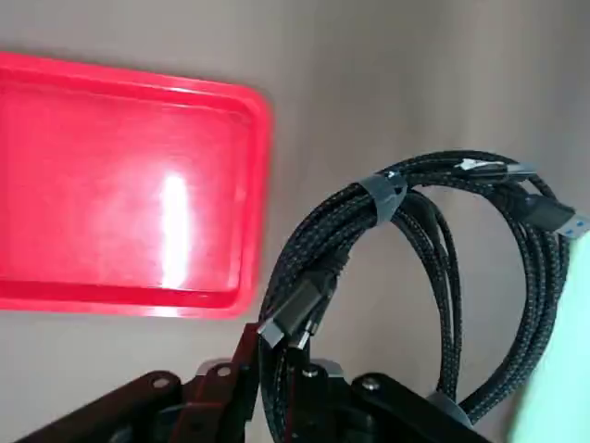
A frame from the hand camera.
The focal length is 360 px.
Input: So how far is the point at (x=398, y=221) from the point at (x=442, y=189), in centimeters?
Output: 32.9 centimeters
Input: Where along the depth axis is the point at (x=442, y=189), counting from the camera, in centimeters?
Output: 45.6 centimeters
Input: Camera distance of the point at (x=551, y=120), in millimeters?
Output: 458 millimeters
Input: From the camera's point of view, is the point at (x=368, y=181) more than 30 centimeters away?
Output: no
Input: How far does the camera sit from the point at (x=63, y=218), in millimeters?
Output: 406 millimeters
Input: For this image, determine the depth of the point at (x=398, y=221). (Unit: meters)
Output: 0.162 meters
